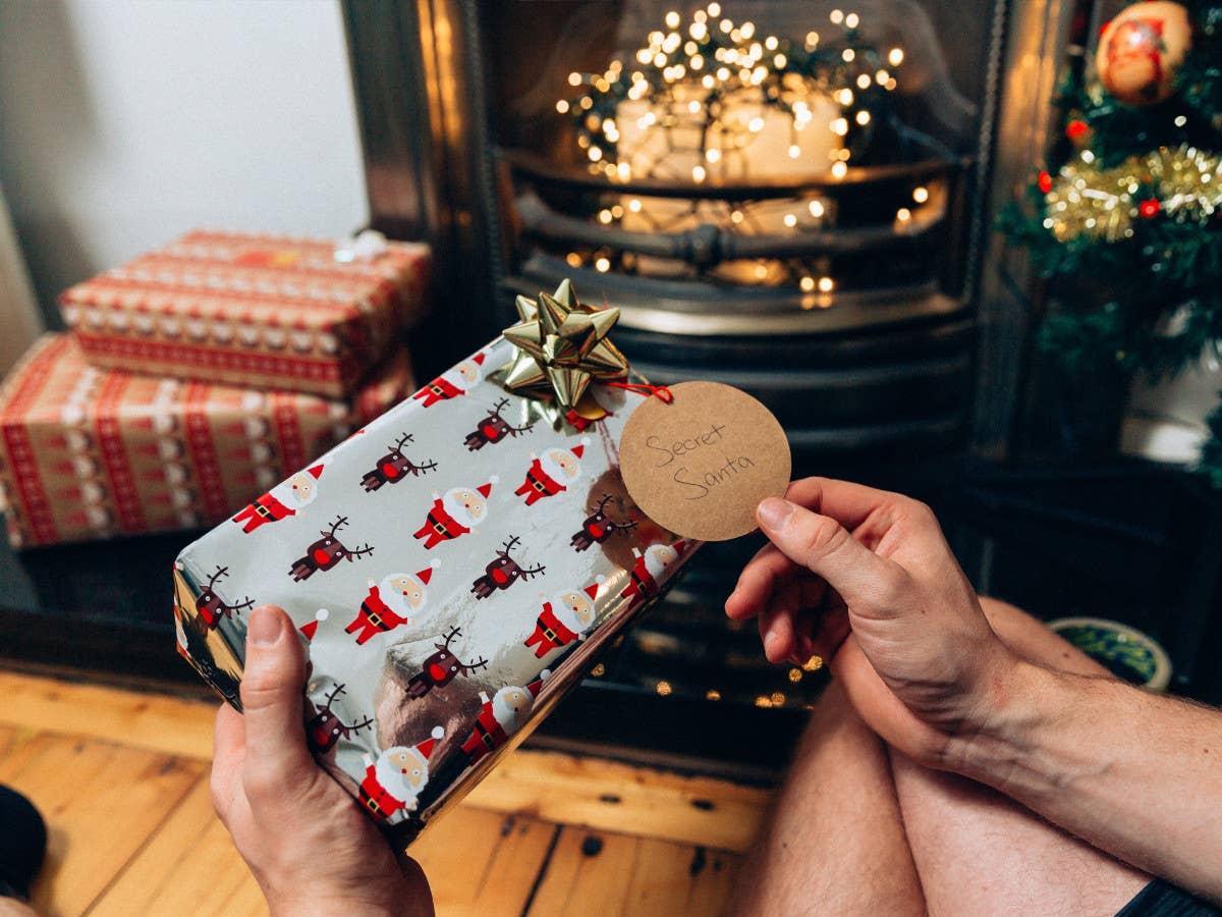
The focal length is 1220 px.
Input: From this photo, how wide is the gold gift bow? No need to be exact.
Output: roughly 2 inches
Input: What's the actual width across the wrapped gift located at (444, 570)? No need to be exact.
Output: roughly 5 inches
